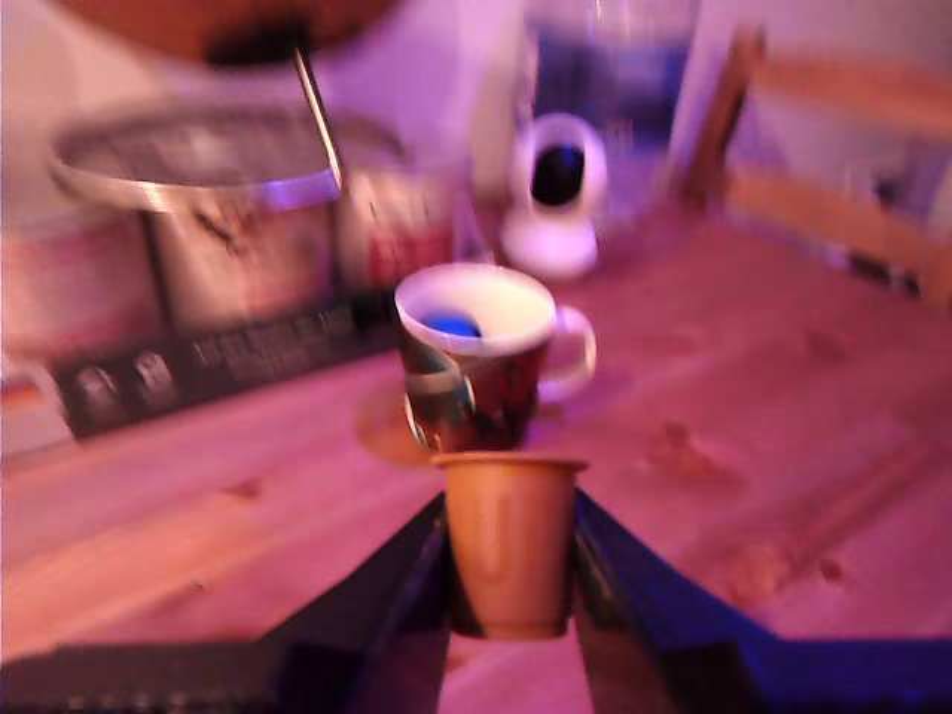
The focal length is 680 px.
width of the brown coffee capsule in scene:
1.9 centimeters.
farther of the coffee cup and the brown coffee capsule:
The coffee cup.
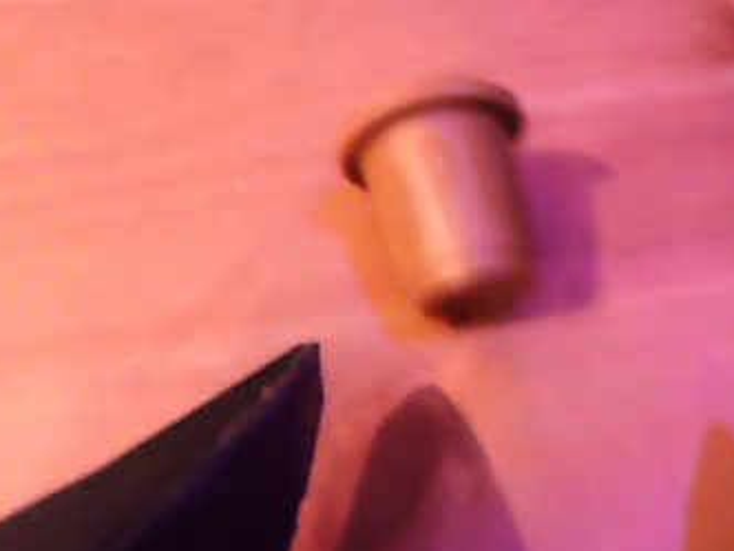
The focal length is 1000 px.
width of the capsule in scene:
2.3 centimeters.
